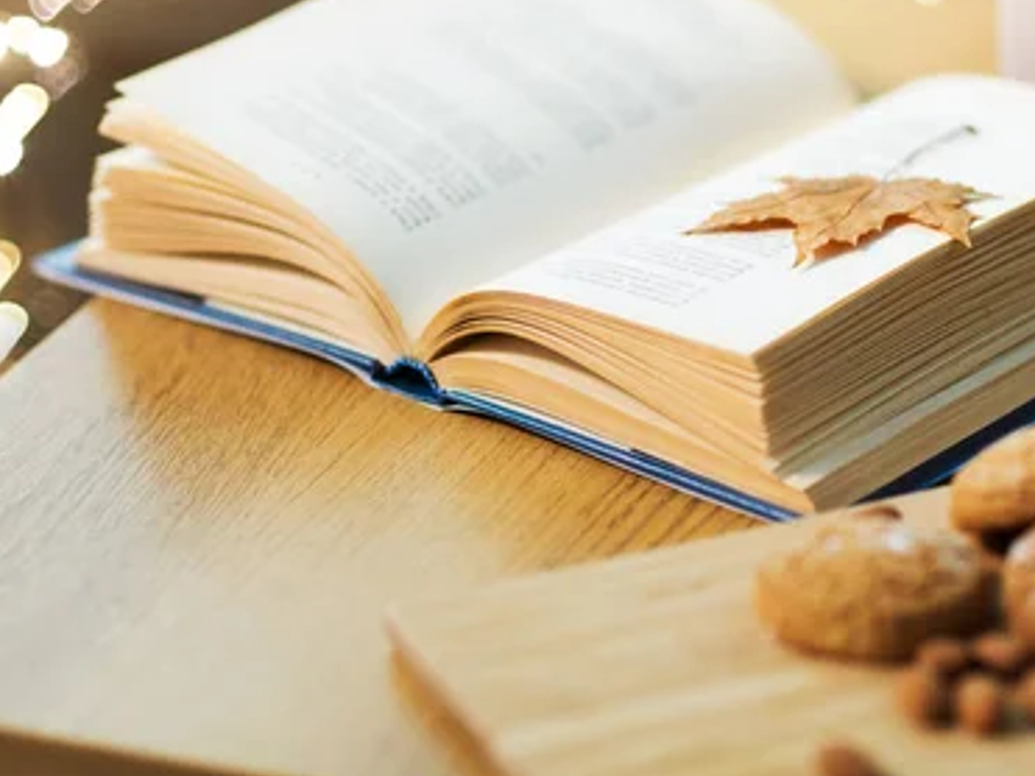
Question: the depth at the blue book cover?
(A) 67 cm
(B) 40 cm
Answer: A

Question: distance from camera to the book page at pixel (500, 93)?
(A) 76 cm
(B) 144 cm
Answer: A

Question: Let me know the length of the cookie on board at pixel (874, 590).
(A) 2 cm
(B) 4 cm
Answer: B

